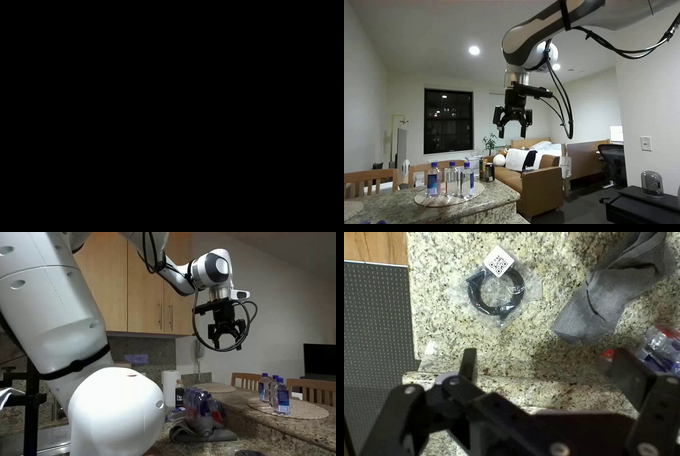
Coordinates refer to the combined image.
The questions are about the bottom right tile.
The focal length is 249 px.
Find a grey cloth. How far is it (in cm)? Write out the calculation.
Position in the image: (607, 292)
Edge pixels: (597, 262), (638, 297)
Apparent size = sqrt((638 - 597)**2 + (297 - 262)**2) = 54 px
True size ~ 11.7 cm
Depth = focal length * true size / apparent size = 249 * 11.7 / 54 = 53.9 cm
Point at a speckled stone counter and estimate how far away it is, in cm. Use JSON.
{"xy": [440, 241], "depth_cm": 54.2}
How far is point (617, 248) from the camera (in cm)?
54.5
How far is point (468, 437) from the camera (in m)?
0.105
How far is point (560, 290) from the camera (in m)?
0.609
